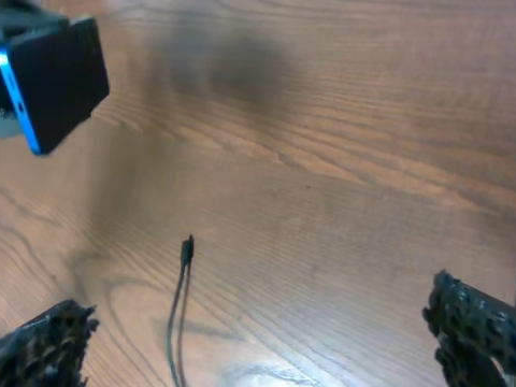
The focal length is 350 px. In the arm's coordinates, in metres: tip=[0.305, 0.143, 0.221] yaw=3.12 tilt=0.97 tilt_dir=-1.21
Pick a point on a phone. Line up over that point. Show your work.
Phone: pixel (65, 74)
Spot straight below the gripper: (382, 346)
Offset right in the picture ≈ -0.175 m
Offset up in the picture ≈ 0.190 m
Picture right, in the arm's axes = (cos(yaw), sin(yaw)) = (cos(3.12), sin(3.12)) = (-1.000, 0.022)
Picture up, in the arm's axes = (-sin(yaw), cos(yaw)) = (-0.022, -1.000)
Move = offset right × picture right + offset up × picture up = -0.175 × (-1.000, 0.022) + 0.190 × (-0.022, -1.000) = (0.171, -0.194) m
New position = tip + move = (0.305, 0.143) + (0.171, -0.194) = (0.476, -0.051) m
Length of the move = √(0.171² + (-0.194)²) = 0.259 m
Lined up to begin with (within 0.02 m)? 0.259 ≥ 0.02, so no
